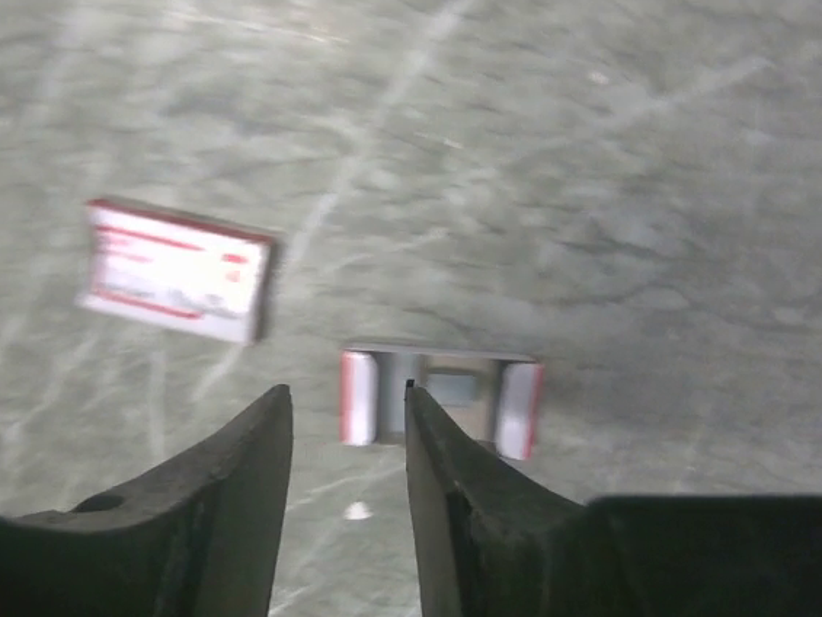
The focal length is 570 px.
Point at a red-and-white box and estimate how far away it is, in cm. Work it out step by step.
Position in the image: (170, 269)
Endpoints: (92, 251), (265, 289)
Span in pixels = √((265 - 92)² + (289 - 251)²) = 177 px
Physical span ≈ 6.5 cm
Depth = focal length × physical span / span in pixels = 570 × 6.5 / 177 = 20.9 cm
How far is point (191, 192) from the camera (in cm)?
20.6
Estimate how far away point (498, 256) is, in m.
0.197
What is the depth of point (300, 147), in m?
0.196
